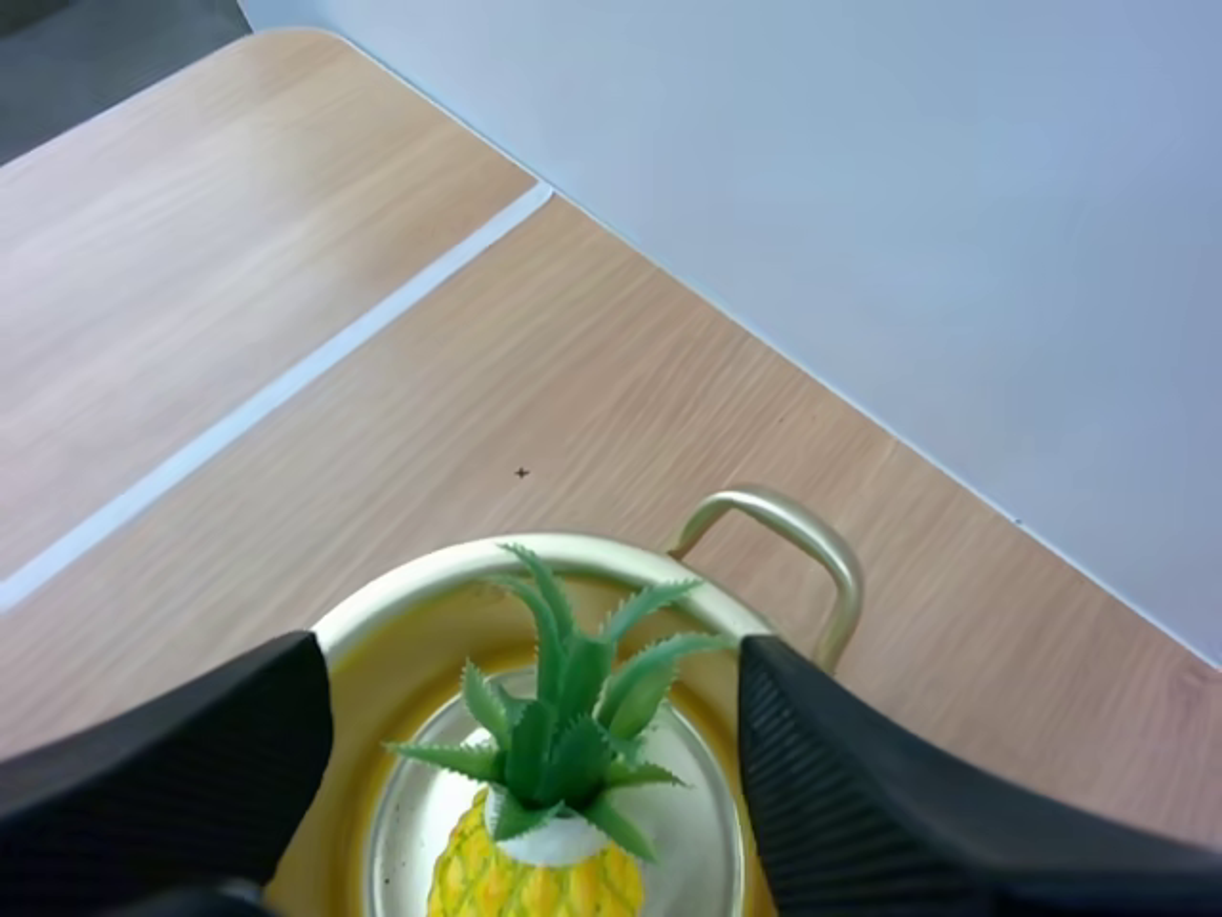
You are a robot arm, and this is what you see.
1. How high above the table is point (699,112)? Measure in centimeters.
9.5 centimetres.
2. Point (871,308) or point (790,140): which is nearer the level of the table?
Point (871,308).
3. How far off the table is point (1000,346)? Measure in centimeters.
7.8 centimetres.
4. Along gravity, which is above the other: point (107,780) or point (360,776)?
Point (107,780).
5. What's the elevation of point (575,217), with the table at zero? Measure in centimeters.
0.0 centimetres.
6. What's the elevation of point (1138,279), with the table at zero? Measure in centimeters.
12.5 centimetres.
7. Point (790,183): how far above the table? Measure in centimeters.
8.9 centimetres.
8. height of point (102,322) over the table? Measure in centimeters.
0.0 centimetres.
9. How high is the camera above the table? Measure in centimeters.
26.9 centimetres.
